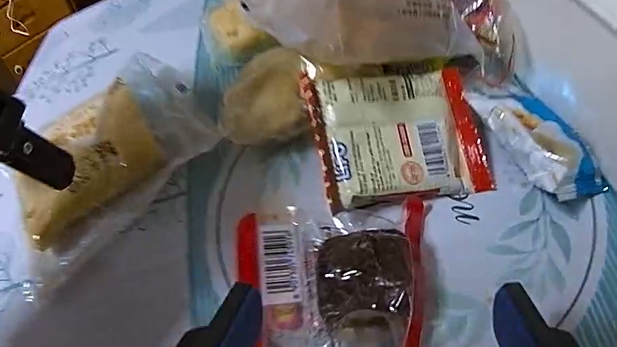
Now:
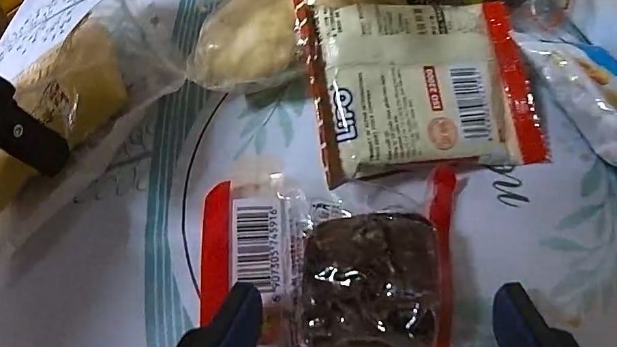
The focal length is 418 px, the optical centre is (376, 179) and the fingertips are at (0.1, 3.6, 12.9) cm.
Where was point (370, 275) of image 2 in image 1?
[364, 272]
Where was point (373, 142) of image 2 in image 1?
[362, 180]
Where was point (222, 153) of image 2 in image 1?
[247, 192]
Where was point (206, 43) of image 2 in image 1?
[231, 108]
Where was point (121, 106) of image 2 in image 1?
[159, 155]
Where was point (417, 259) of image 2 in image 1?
[396, 259]
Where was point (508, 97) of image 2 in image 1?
[461, 143]
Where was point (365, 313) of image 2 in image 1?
[361, 298]
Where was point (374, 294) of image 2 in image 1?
[367, 285]
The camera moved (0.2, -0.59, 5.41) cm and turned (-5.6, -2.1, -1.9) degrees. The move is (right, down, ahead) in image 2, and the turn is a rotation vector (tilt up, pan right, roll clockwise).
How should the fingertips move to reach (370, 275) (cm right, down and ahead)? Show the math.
Same point in image 1: (364, 272)
Lens distortion: small
Without the rotation = (364, 272) rotated by (5.6, 2.1, 1.9) degrees = (377, 230)
Shift in y = 230 − 275 = -45 px
Pixels from centre = 230 − 179 = 51 px
Depth = (focal length × move down − pixels from centre × move ahead) / shift = (418 × (-0.59) − 51 × 5.41) / (-45) = (-246.62 − 275.91) / (-45) = -522.53 / (-45) = 11.6 cm
Right of the camera = (x − centre x) × depth / focal length = (370 − 376) × 11.6 / 418 = -0.2 cm
Down from the camera = (y − centre y) × depth / focal length = (275 − 179) × 11.6 / 418 = 2.7 cm
From the fingertips = (right, down, depth) − fingertips = (-0.2, 2.7, 11.6) − (0.1, 3.6, 12.9) = (-0.3, -0.9, -1.3) cm
Between the fingers? maybe
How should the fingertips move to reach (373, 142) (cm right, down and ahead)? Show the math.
Same point in image 1: (362, 180)
Lens distortion: small
Without the rotation = (362, 180) rotated by (5.6, 2.1, 1.9) degrees = (378, 139)
Shift in x = 378 − 373 = 5 px, too small to triangulate
Estimated depth ≈ 13.4 cm
Right of the camera = (x − centre x) × depth / focal length = (373 − 376) × 13.4 / 418 = -0.1 cm
Down from the camera = (y − centre y) × depth / focal length = (142 − 179) × 13.4 / 418 = -1.2 cm
From the fingertips = (right, down, depth) − fingertips = (-0.1, -1.2, 13.4) − (0.1, 3.6, 12.9) = (-0.2, -4.8, 0.5) cm
Between the fingers? no
